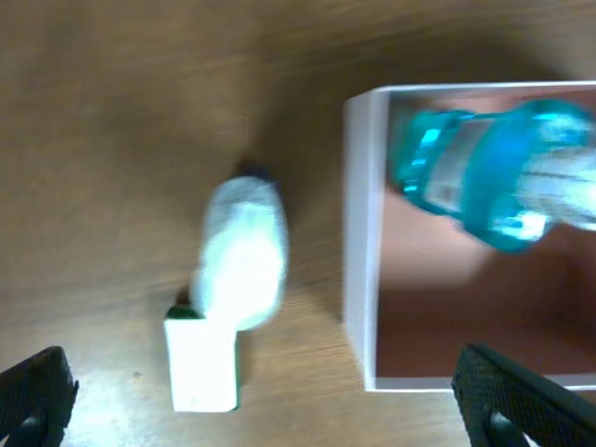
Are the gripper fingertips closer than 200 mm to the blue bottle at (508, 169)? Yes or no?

Yes

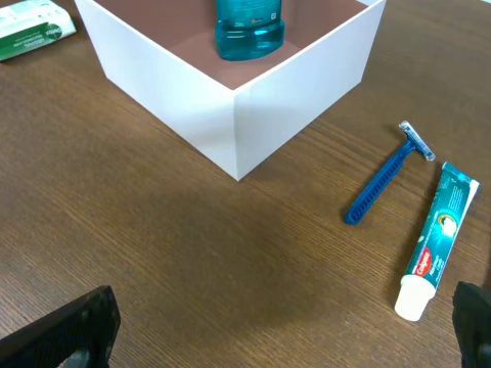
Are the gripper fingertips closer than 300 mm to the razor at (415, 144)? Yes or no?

Yes

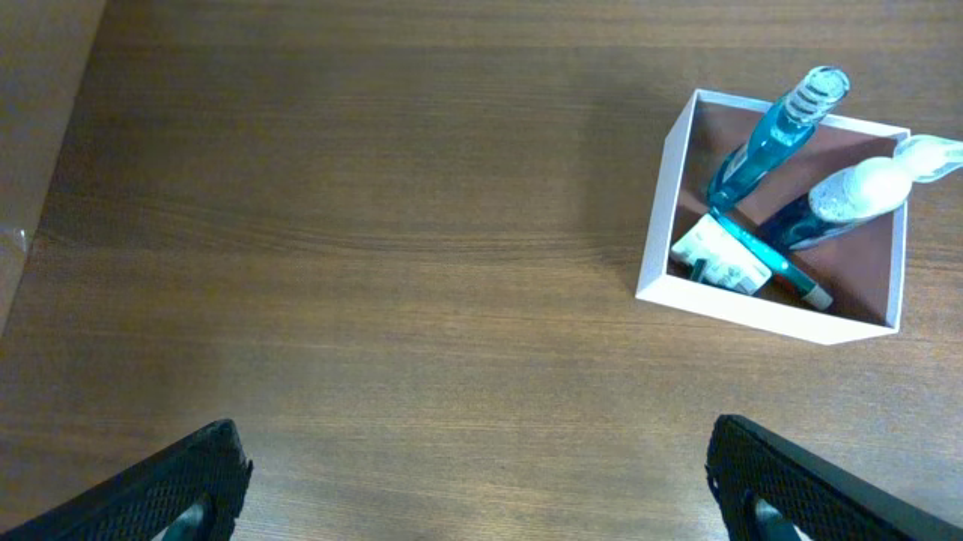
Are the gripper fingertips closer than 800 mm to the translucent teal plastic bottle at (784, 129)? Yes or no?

Yes

